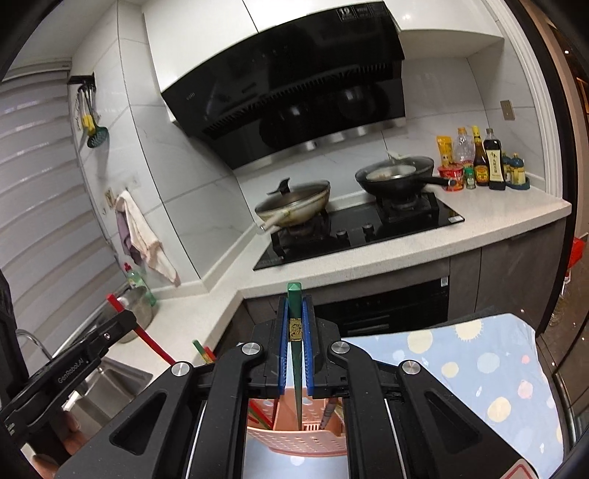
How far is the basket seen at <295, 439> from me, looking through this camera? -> around 205 mm
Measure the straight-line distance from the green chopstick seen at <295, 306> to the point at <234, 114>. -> around 892 mm
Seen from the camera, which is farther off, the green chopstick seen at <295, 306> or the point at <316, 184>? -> the point at <316, 184>
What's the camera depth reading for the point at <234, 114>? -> around 767 mm
